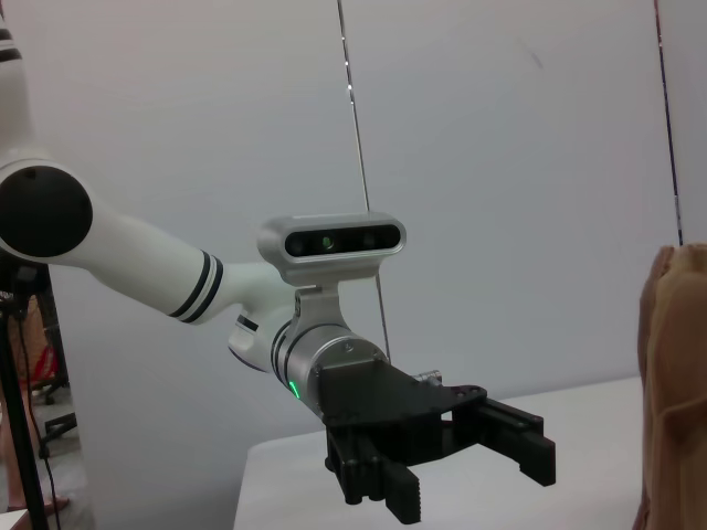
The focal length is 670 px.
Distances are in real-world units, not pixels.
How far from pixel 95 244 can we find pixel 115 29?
41.9cm

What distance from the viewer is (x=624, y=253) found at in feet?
2.915

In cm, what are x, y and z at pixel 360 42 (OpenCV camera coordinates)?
(0.0, -27.3, 81.8)

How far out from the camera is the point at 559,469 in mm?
669

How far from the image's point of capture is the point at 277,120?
813 millimetres

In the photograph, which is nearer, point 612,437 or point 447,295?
point 612,437

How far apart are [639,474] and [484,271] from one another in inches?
12.32

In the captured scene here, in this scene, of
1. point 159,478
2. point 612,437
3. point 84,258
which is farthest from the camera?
point 159,478

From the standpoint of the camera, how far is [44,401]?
428.4cm

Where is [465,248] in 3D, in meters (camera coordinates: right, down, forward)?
(0.135, -0.023, 0.860)

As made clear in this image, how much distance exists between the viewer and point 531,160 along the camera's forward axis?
86.0 cm

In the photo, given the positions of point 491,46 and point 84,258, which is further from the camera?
point 491,46

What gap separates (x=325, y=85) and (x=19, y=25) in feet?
1.159

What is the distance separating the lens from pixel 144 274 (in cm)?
49.3

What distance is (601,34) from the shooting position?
2.813 ft

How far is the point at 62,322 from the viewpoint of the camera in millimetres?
817

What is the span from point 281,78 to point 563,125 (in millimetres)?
363

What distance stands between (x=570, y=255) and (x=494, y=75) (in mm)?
252

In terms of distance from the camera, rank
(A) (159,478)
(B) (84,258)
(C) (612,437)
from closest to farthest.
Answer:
(B) (84,258), (C) (612,437), (A) (159,478)

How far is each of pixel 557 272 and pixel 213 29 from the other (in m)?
0.525

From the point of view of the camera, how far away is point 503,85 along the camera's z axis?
846mm

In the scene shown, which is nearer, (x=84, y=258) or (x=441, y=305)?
(x=84, y=258)

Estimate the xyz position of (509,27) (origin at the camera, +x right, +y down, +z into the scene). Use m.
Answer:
(0.186, -0.299, 0.841)
